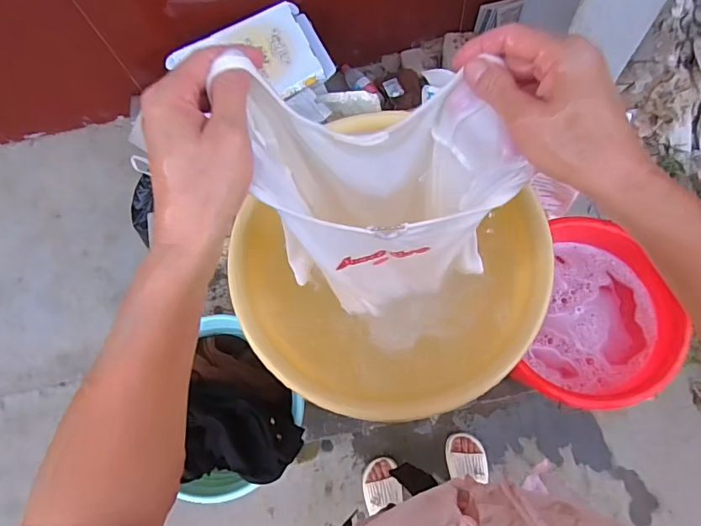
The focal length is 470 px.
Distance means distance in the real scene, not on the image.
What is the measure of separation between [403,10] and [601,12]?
0.712 meters

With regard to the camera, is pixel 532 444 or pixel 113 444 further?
pixel 532 444

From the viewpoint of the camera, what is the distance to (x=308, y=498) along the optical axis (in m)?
1.383

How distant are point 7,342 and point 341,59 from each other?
5.228 feet

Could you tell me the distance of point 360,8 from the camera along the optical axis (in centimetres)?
172.8

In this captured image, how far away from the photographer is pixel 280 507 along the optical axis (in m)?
1.365

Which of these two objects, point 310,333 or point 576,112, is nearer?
point 576,112

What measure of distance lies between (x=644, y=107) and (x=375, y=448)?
142.1cm

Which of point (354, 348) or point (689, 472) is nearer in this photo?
point (354, 348)

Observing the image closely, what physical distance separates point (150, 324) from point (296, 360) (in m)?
0.301

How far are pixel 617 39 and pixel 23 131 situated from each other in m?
2.081

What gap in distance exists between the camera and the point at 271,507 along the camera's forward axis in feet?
4.502

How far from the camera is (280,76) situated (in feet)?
4.657

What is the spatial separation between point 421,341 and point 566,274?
465 mm

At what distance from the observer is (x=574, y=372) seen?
2.817 ft

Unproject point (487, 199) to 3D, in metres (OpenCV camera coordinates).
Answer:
(0.111, -0.052, 0.384)

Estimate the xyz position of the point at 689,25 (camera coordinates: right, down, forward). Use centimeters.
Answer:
(106.2, -74.4, 148.2)

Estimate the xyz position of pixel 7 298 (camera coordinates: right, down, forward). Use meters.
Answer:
(-1.233, 0.128, 1.699)

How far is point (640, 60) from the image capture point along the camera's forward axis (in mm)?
1538

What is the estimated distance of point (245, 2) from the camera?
1.470 metres

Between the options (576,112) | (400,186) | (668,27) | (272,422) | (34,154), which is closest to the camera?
(576,112)

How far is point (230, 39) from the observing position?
1.510 meters

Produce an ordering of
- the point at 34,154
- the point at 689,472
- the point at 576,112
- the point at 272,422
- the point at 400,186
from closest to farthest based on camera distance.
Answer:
the point at 576,112 → the point at 400,186 → the point at 272,422 → the point at 689,472 → the point at 34,154
